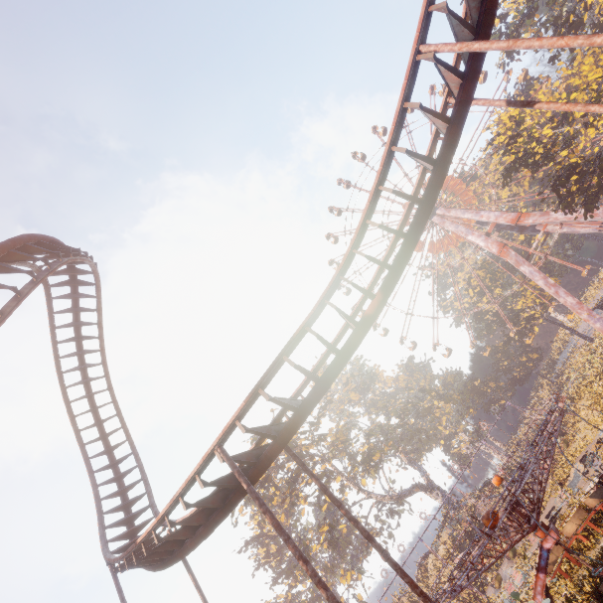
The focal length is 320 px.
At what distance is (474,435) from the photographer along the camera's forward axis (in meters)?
66.0

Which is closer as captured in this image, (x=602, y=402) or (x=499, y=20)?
(x=602, y=402)

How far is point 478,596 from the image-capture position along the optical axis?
28.6 meters

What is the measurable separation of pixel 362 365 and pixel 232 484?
51766mm

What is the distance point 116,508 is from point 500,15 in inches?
2202

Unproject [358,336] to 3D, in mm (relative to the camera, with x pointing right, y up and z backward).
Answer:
(1493, -909, -8263)

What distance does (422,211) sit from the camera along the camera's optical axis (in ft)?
25.4

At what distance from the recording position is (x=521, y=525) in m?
11.4

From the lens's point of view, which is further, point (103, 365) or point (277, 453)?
point (103, 365)

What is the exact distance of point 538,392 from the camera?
2667 inches

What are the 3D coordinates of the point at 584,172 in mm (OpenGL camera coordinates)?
(25205, 11460, -27893)

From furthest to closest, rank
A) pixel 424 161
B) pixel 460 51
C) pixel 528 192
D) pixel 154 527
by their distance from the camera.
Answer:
pixel 528 192, pixel 154 527, pixel 424 161, pixel 460 51

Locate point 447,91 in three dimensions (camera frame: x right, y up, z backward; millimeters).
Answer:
(3807, 5437, -8194)

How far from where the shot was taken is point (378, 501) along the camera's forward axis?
41.3 meters

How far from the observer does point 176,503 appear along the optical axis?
8.50 m

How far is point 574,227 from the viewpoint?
1656 inches

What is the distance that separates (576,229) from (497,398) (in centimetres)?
3773

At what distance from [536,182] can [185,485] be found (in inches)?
3233

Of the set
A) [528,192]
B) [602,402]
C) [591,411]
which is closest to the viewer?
[602,402]

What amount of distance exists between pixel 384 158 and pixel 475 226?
79.5 metres

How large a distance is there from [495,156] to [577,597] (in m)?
34.5

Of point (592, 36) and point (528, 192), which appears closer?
point (592, 36)

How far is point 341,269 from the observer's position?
792 centimetres
